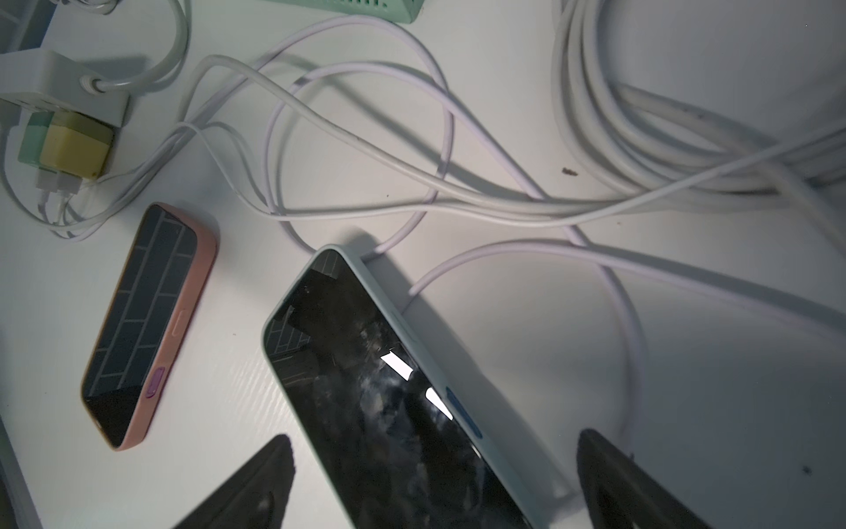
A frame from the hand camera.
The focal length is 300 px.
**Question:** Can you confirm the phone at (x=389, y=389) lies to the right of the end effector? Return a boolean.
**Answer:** false

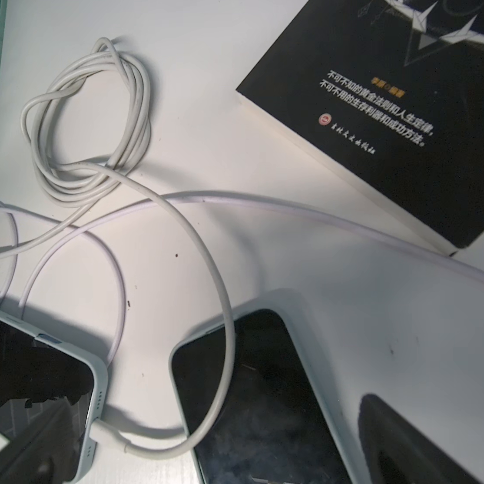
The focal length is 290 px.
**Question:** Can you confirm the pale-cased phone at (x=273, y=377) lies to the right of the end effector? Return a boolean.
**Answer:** true

